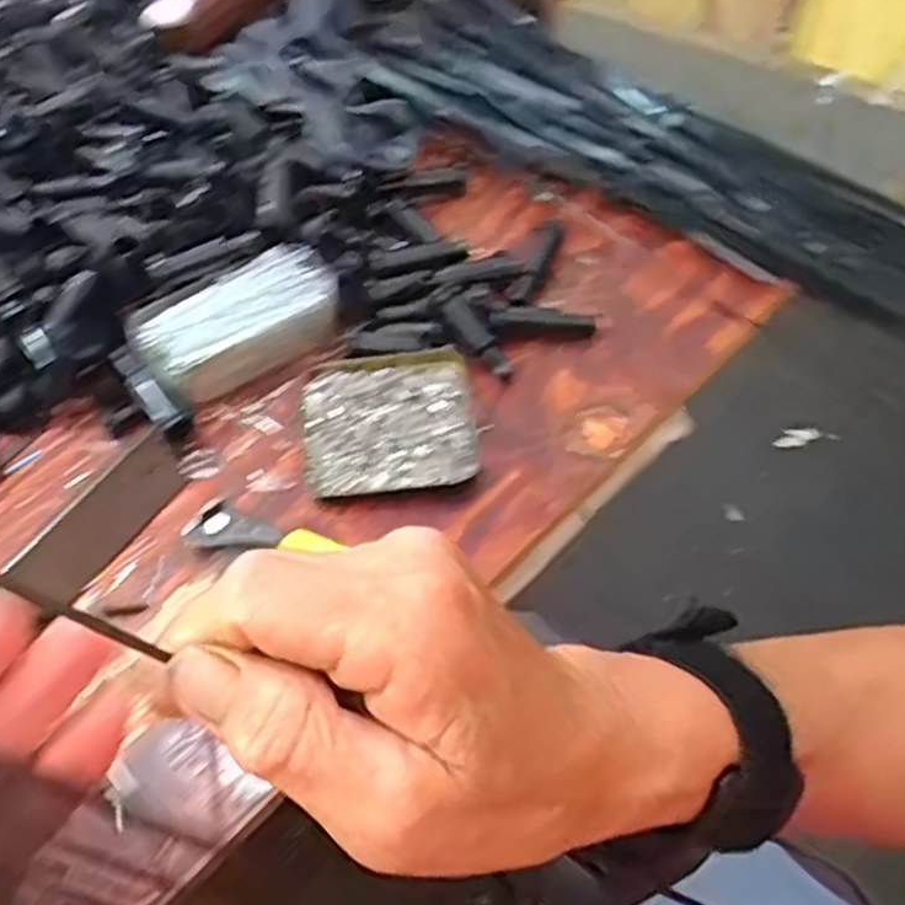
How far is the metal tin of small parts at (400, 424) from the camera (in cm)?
51.2
